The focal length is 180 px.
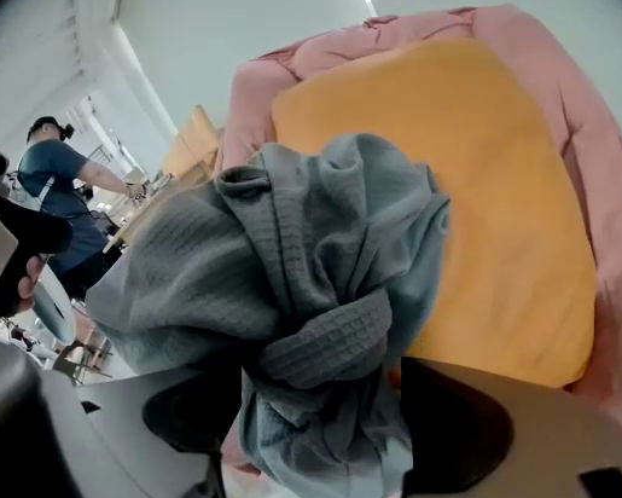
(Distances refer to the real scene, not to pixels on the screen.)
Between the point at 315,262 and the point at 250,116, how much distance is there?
1.102 ft

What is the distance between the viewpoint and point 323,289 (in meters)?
0.082

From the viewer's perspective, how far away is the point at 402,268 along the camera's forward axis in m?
0.093

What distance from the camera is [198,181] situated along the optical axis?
957mm

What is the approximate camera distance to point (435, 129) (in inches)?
5.14

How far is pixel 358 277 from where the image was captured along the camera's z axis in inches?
3.45

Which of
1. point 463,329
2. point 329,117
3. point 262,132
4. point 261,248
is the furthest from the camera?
point 262,132

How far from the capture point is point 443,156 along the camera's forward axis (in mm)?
126

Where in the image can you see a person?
(58,189)

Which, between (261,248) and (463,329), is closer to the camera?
(261,248)

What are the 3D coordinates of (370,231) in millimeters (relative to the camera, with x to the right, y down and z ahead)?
(30, -9, 89)

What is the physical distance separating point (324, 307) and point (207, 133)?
4.119ft

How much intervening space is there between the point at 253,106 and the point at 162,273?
0.351 meters

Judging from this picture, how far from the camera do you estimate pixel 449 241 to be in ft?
0.397

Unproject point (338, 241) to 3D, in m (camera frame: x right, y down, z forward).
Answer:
(0.013, -0.004, 0.087)

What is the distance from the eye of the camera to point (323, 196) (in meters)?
0.098

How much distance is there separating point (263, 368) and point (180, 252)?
0.068m

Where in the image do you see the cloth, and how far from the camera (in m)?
(288, 273), 0.078 m

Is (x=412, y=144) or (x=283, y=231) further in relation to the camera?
(x=412, y=144)
